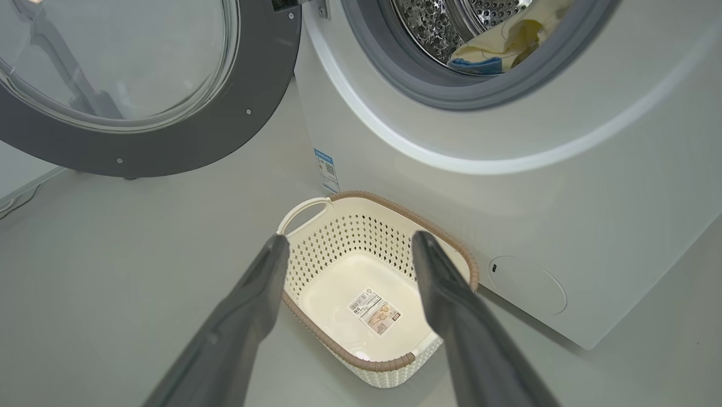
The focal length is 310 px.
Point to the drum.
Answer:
[428, 14]

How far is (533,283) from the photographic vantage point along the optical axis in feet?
1.381

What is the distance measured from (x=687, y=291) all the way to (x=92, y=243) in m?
1.240

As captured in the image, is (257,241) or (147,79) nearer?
(147,79)

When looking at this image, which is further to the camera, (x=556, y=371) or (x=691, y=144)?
(x=556, y=371)

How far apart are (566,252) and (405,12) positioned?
0.395 m

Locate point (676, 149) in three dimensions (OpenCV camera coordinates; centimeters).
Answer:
(23.8, -4.1, 23.2)

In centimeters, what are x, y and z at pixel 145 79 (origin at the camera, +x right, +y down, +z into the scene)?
(-27.9, -16.1, 38.4)

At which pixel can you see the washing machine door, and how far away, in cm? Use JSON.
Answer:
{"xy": [125, 146], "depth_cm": 42.8}

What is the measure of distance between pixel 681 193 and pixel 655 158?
0.035 meters

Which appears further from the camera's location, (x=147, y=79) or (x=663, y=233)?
(x=147, y=79)

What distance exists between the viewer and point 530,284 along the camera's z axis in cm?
42.7

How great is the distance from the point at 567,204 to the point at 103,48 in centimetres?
54.9

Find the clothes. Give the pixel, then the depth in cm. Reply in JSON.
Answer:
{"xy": [516, 33], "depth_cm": 38.6}

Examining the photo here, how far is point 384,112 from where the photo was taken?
1.568 ft

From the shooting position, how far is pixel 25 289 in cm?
66.1

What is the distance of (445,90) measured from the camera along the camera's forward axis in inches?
14.98

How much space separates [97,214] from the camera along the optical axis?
0.834 meters

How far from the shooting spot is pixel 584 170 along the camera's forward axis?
0.292 meters

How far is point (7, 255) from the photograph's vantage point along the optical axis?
754 mm
